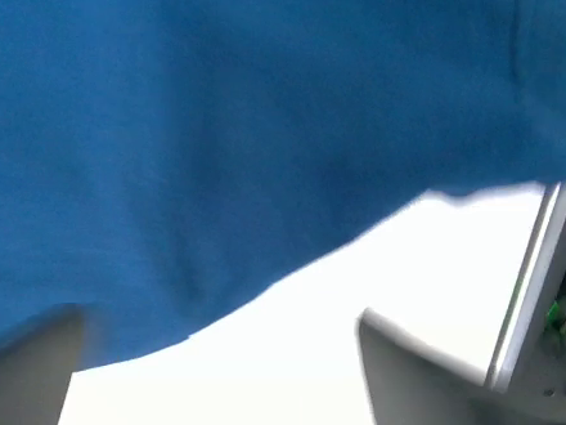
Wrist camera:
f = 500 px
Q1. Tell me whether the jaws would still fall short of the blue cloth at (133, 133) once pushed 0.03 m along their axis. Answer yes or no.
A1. Yes.

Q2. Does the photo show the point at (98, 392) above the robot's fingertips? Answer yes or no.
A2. No.

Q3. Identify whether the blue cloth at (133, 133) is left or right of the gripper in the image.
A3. To reach the blue cloth at (133, 133), the hand has to go left.

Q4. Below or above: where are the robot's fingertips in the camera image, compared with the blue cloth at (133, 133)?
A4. The robot's fingertips appear below the blue cloth at (133, 133) in the camera image.

